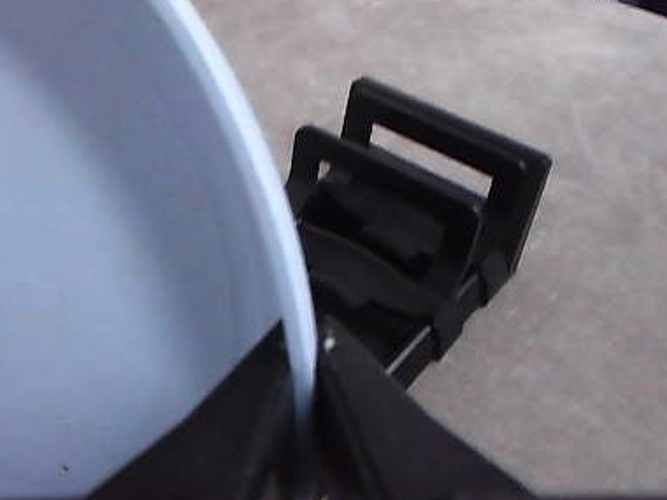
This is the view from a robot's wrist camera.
Input: Give the depth of the surface at (620, 225) relative to the camera.
1. 35.5 inches
2. 19.7 inches
Output: 2.
Input: Distance of the surface at (355, 381) relative to the surface at (71, 172)?
1. 1.9 inches
2. 1.1 inches
3. 3.1 inches
4. 5.3 inches
Output: 3.
Input: Depth to the surface at (243, 434), please.
1. 1.9 inches
2. 3.7 inches
Output: 2.
Input: Which of the surface at (355, 381) and the surface at (236, 195) is the camera farther from?
1. the surface at (355, 381)
2. the surface at (236, 195)
Output: 2.
Input: Quick one: the surface at (71, 172) or the surface at (530, 123), which is farther out from the camera?
1. the surface at (71, 172)
2. the surface at (530, 123)
Output: 2.
Input: From this vantage point, how far off is the surface at (483, 232)?
1. 17.0 inches
2. 35.9 inches
Output: 1.
Input: Please estimate how far the surface at (620, 225) lies from the surface at (236, 195).
1. 3.4 inches
2. 5.8 inches
3. 9.7 inches
4. 16.4 inches
Output: 4.
